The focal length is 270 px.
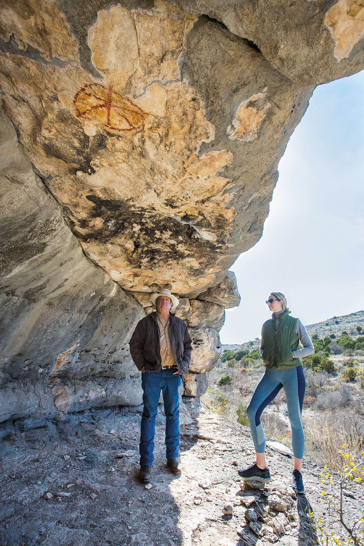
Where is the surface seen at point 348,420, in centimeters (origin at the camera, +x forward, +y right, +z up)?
(650, 398, -353)

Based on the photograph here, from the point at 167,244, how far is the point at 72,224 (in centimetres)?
105

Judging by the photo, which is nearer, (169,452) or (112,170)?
(112,170)

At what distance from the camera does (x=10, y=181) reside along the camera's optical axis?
1.99 metres

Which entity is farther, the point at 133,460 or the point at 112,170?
the point at 133,460

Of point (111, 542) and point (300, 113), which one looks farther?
point (300, 113)

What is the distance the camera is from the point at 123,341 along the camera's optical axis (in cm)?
416

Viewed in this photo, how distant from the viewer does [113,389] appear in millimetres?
4074

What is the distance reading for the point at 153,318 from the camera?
110 inches

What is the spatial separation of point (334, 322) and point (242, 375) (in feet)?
62.6

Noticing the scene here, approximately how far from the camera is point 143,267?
11.6ft

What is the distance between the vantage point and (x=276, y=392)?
2658 millimetres

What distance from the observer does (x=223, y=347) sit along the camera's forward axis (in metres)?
38.4

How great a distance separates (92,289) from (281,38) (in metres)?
2.89

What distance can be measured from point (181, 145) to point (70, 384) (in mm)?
3232

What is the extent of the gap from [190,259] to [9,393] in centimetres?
248

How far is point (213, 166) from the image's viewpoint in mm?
2178

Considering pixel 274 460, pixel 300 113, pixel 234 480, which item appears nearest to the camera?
pixel 300 113

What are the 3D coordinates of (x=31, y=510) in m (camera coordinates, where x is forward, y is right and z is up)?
(1.77, -0.98, -1.55)

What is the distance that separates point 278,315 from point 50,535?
2.38m

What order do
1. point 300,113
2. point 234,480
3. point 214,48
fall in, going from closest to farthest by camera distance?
point 214,48, point 300,113, point 234,480

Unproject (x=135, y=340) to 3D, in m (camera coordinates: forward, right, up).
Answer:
(2.73, -0.47, -0.67)

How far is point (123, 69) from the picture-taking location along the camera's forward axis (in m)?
1.61
